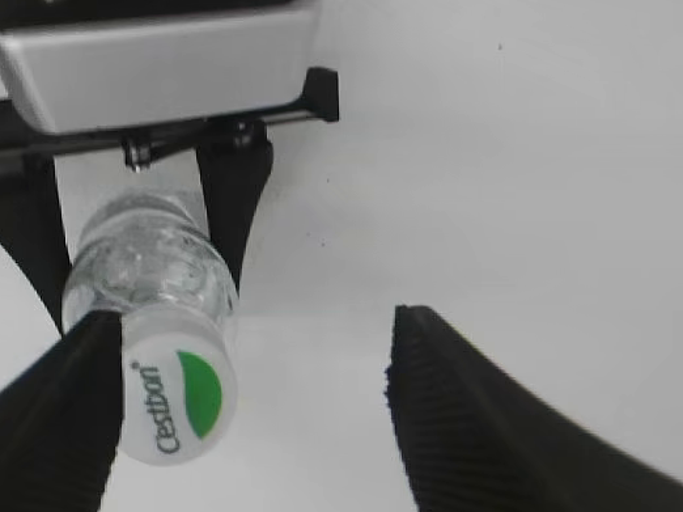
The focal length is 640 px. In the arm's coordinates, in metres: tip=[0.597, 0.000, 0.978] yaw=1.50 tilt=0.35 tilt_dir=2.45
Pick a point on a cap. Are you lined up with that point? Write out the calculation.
Cap: pixel (181, 403)
Going straight down, the gripper lands at: (203, 272)
Offset right in the picture ≈ -0.013 m
Offset up in the picture ≈ -0.018 m
Picture right, in the arm's axes = (cos(yaw), sin(yaw)) = (cos(1.50), sin(1.50)) = (0.071, 0.997)
Picture up, in the arm's axes = (-sin(yaw), cos(yaw)) = (-0.997, 0.071)
Move = offset right × picture right + offset up × picture up = -0.013 × (0.071, 0.997) + (-0.018) × (-0.997, 0.071) = (0.017, -0.014) m
New position = tip + move = (0.597, 0.000) + (0.017, -0.014) = (0.614, -0.014) m
Length of the move = √(0.017² + (-0.014)²) = 0.022 m
Lined up (within 0.02 m)? 0.022 ≥ 0.02, so no
